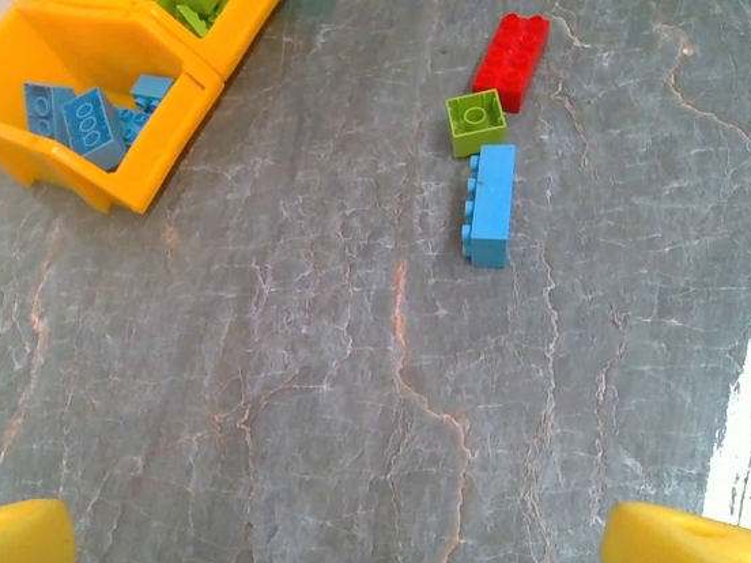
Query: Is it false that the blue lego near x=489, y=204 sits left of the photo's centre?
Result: Yes
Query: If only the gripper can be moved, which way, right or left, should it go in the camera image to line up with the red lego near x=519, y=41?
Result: Right
